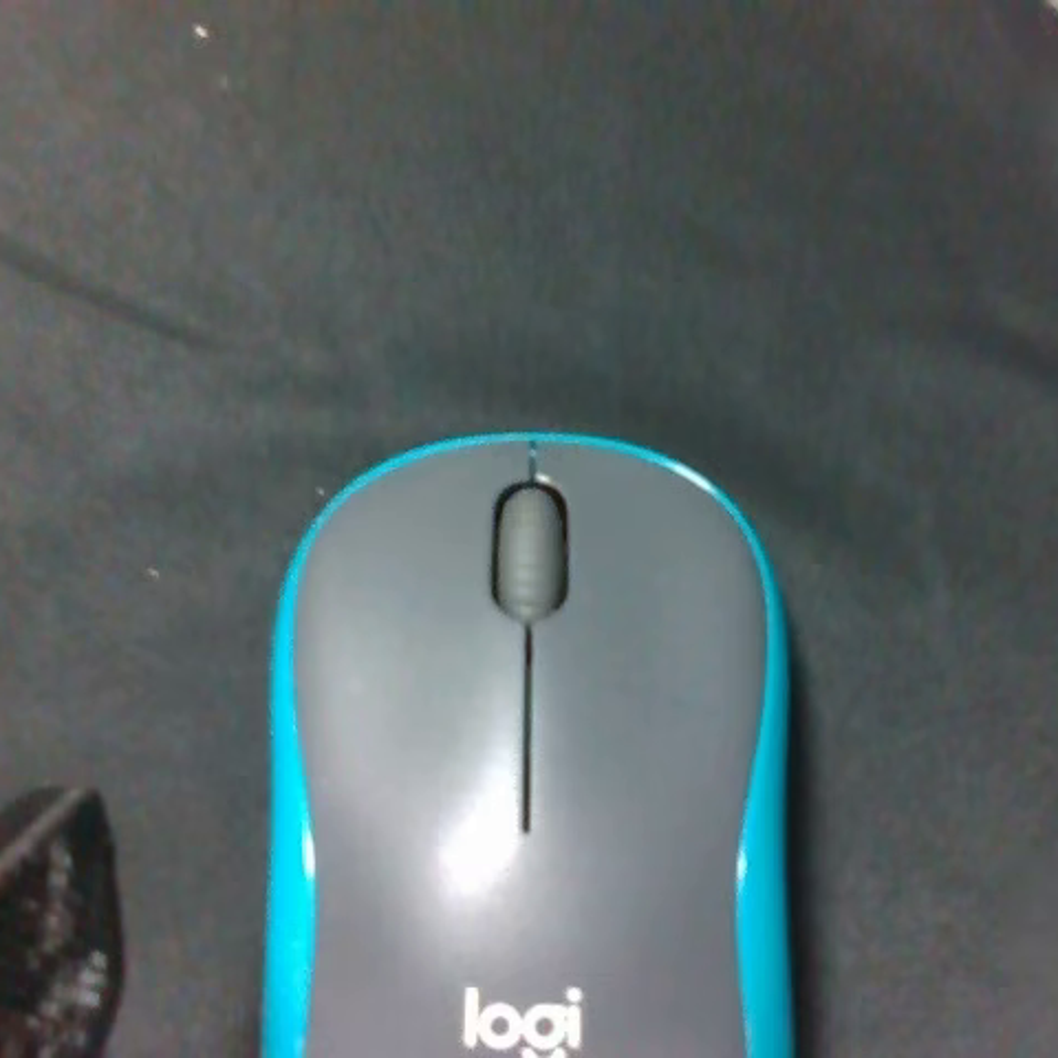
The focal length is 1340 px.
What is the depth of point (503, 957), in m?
0.127
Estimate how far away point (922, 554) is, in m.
0.175
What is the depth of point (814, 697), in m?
0.170
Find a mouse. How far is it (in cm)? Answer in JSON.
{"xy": [532, 666], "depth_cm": 13.8}
